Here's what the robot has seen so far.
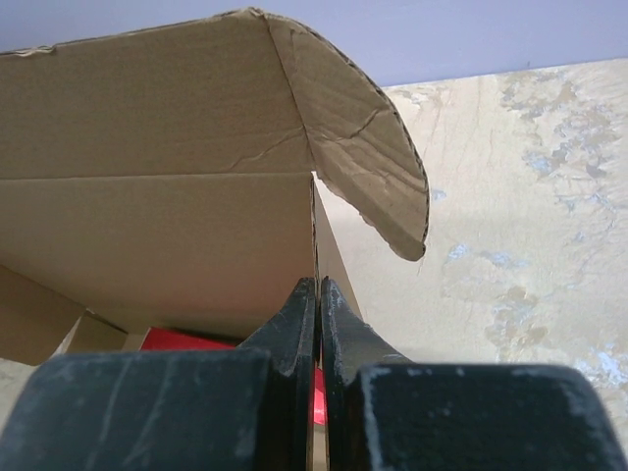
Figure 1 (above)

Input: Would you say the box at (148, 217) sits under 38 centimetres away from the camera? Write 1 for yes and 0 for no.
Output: 1
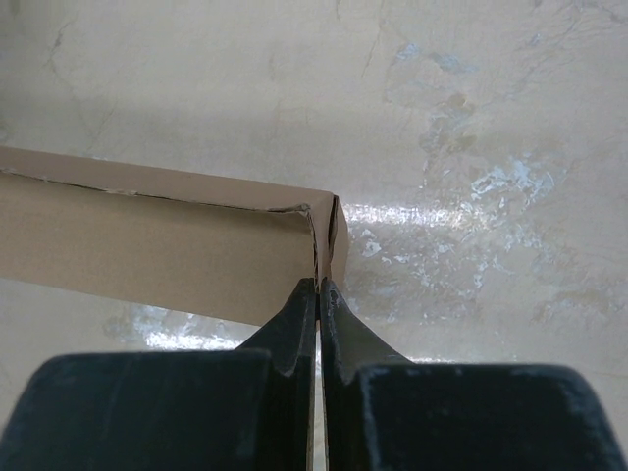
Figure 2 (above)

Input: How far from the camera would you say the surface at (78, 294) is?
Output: Approx. 37.4 centimetres
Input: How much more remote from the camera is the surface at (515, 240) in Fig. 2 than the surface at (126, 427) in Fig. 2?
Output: Approx. 29.7 centimetres
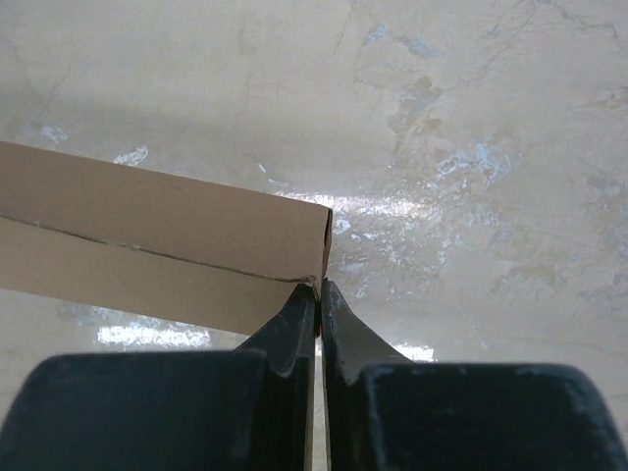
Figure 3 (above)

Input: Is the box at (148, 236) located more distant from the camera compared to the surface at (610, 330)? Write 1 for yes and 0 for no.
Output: 0
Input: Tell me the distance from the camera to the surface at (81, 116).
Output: Approx. 34.5 centimetres
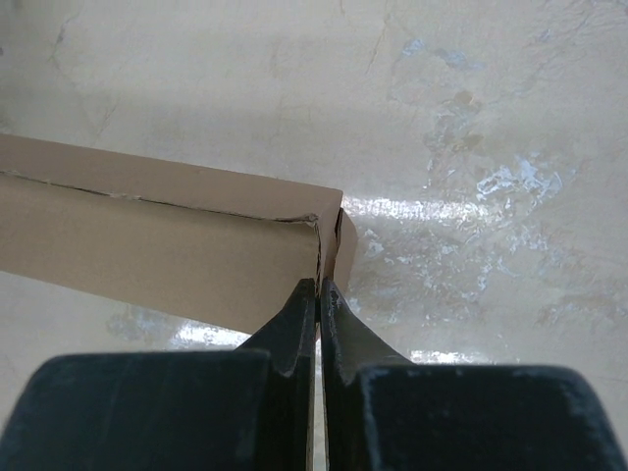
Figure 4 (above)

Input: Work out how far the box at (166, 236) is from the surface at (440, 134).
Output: Approx. 25.3 centimetres
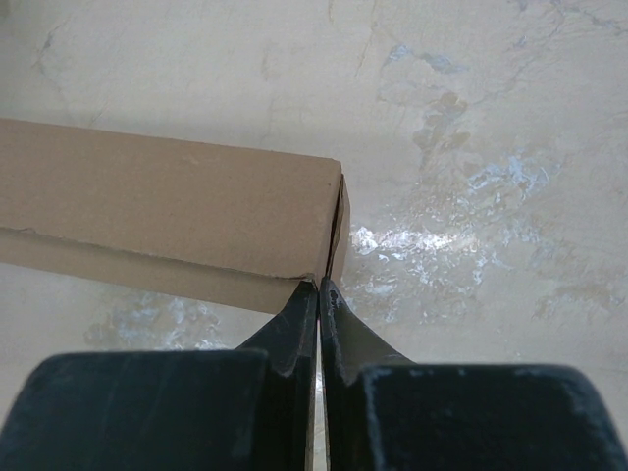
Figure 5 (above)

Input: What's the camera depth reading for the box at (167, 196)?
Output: Approx. 15.1 centimetres
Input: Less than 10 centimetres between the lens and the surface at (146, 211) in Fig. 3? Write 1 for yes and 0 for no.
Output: 0
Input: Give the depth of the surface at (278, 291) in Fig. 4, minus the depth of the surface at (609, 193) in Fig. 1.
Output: -20.9 centimetres
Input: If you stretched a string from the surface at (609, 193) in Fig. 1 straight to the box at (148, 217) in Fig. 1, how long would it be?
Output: Approx. 40.2 centimetres
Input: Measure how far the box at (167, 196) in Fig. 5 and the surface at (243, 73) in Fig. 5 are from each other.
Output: Approx. 24.9 centimetres
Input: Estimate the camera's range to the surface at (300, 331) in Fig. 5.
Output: Approx. 9.3 centimetres
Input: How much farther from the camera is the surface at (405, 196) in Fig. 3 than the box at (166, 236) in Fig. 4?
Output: 18.8 centimetres
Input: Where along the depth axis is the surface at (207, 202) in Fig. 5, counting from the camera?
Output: Approx. 14.9 centimetres
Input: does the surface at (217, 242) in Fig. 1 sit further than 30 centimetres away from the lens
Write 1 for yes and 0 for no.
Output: 0
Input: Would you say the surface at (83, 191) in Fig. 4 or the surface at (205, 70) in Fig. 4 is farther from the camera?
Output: The surface at (205, 70) in Fig. 4
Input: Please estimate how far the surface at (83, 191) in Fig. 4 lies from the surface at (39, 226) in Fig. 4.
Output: Approx. 2.7 centimetres
